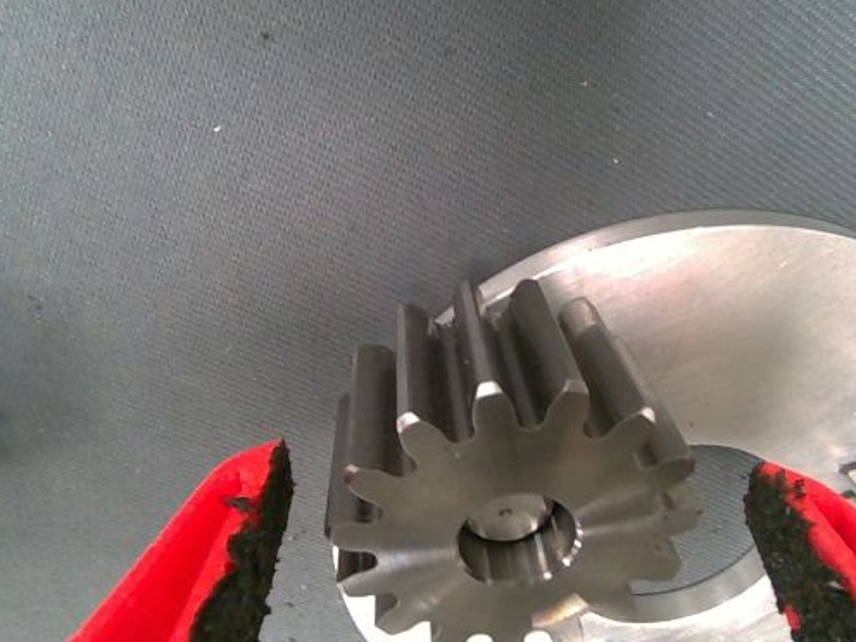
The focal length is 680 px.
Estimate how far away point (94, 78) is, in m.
0.096
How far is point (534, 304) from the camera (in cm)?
9.5
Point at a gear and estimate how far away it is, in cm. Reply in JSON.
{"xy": [525, 482], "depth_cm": 8.3}
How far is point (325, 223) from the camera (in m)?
0.109
